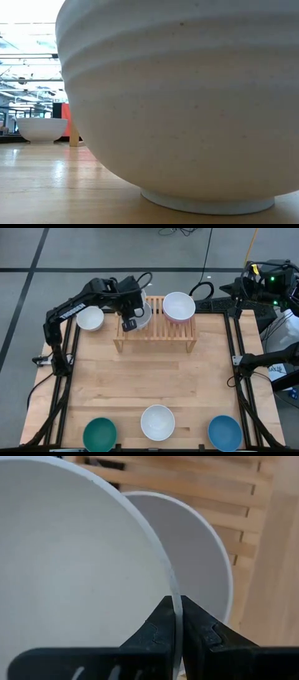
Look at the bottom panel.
Looking at this photo, what's the depth of the white bowl at (53, 568)?
A. 13.1 centimeters B. 18.8 centimeters C. 26.9 centimeters D. 9.2 centimeters
A
Could you estimate how far pixel (156, 601) is from the camera?
A. 41.8 centimeters B. 11.0 centimeters C. 81.4 centimeters D. 21.5 centimeters
B
Estimate the true distance between the white bowl at (53, 568) and pixel (206, 486).
A. 33.6 centimeters B. 9.8 centimeters C. 18.2 centimeters D. 62.2 centimeters
C
How far into the scene is pixel (183, 563), counting from the camera?
A. 26.0 centimeters B. 18.3 centimeters C. 36.9 centimeters D. 52.3 centimeters
B
